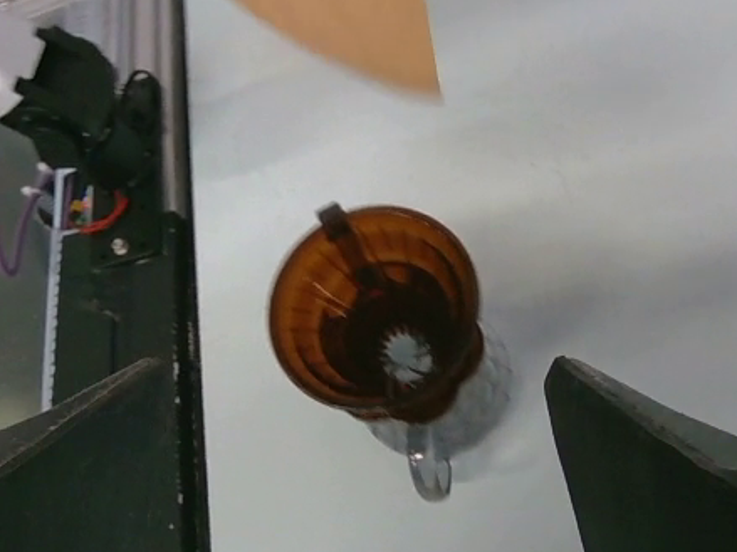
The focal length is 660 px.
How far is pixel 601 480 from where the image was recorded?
0.117 meters

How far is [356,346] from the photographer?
37.6 centimetres

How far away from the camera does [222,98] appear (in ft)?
2.073

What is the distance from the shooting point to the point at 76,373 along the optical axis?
550mm

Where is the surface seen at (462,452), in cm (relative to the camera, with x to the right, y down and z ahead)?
(6.3, 11.8, 43.7)

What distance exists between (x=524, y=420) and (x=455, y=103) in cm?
27.0

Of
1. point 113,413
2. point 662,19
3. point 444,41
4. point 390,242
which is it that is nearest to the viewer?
point 113,413

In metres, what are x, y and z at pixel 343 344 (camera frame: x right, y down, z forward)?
(-0.014, 0.039, 0.367)

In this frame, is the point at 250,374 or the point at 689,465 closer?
the point at 689,465

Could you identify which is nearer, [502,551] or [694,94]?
[502,551]

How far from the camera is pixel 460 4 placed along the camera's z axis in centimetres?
59.6

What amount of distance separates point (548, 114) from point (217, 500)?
1.288 ft

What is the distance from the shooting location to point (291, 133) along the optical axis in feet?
1.942

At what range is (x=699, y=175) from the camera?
0.475 meters

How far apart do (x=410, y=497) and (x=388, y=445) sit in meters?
0.039

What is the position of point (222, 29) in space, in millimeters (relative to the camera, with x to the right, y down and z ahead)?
(-148, -249, 668)

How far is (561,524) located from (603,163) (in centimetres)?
26.4

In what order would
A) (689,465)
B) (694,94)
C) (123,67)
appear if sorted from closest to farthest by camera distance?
(689,465), (694,94), (123,67)

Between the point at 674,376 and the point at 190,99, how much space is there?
493 millimetres

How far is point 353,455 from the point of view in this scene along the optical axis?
1.523 ft

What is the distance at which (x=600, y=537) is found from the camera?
117mm

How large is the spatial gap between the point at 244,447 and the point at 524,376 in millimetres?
213

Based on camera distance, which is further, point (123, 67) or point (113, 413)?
point (123, 67)
